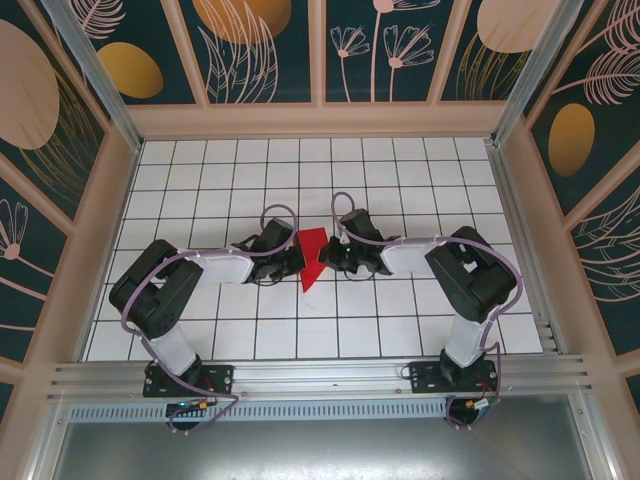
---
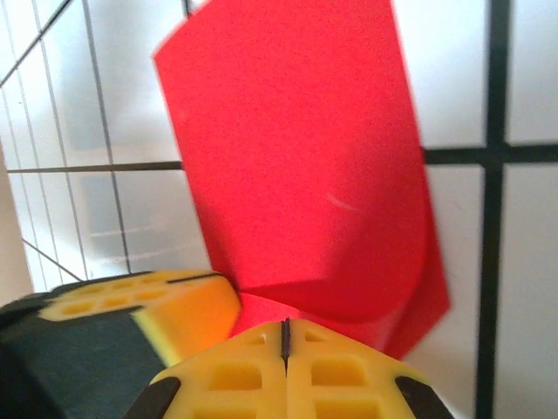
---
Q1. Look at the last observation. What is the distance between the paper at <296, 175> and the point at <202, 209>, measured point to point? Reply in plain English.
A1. Approximately 54 millimetres.

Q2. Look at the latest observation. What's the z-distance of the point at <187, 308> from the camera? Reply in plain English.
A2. The camera is 115 millimetres from the point at <187, 308>.

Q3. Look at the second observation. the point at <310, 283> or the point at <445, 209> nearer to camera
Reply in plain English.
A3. Going with the point at <445, 209>.

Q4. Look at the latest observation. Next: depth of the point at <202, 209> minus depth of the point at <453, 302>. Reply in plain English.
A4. That's about 65 millimetres.

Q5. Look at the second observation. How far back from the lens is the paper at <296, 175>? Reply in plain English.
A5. Around 103 millimetres.

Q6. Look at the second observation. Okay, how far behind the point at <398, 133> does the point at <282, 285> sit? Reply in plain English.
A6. 38 millimetres, approximately.

